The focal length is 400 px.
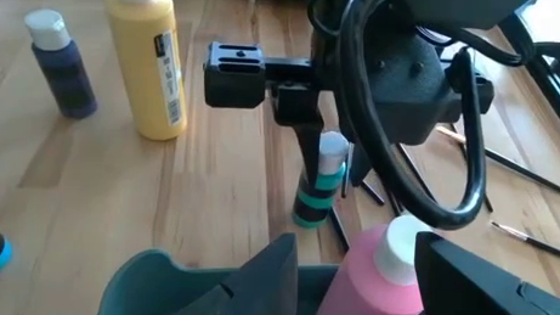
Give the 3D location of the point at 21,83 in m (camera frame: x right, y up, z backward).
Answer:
(-0.265, 0.076, -0.442)

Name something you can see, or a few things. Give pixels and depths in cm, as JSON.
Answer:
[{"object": "white cap", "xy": [333, 147], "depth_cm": 29.1}, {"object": "pale cap", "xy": [49, 29], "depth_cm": 35.0}]

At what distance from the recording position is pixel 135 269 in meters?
0.25

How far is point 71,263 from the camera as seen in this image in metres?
0.32

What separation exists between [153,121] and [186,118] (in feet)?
0.13

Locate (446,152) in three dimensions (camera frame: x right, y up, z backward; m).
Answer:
(0.194, 0.006, -0.439)

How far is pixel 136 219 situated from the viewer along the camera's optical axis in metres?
0.35

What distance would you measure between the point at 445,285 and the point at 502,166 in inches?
16.54

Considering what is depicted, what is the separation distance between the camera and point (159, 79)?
1.159 ft

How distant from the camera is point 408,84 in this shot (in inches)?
6.99

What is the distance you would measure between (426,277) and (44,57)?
37.8cm

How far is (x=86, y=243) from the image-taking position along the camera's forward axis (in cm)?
33.5

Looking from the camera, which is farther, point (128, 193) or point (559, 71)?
point (559, 71)

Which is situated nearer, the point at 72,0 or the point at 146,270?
the point at 146,270

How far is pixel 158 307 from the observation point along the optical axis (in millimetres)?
281

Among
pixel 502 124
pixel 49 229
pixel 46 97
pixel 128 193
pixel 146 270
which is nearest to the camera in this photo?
pixel 146 270

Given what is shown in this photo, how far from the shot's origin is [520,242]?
1.213ft

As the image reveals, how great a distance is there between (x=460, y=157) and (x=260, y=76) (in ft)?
1.02
